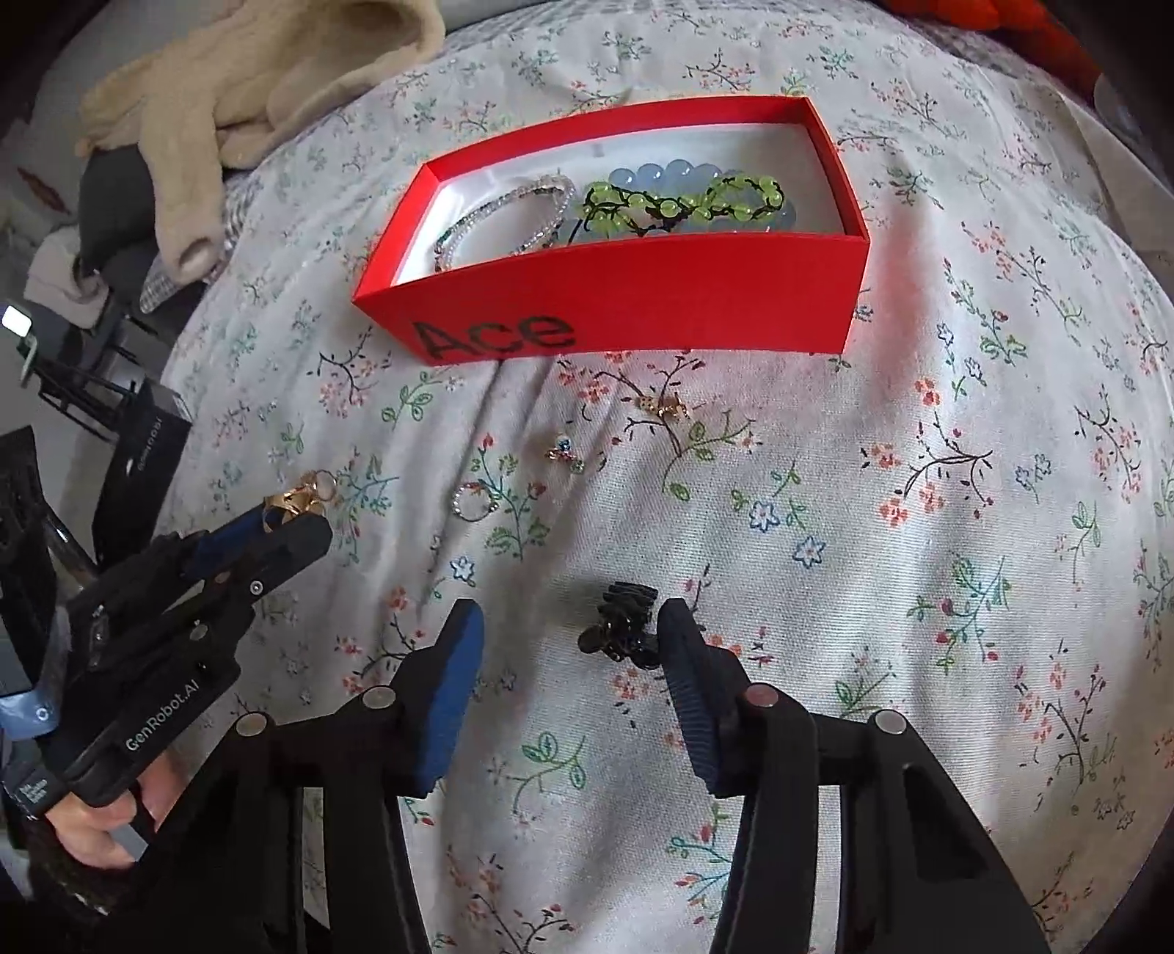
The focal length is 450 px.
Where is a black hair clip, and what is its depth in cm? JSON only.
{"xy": [619, 624], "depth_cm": 12.1}
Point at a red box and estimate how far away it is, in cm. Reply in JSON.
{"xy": [660, 293], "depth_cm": 12.7}
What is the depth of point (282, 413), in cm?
22.2
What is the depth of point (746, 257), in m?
0.103
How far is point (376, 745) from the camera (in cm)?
6.4
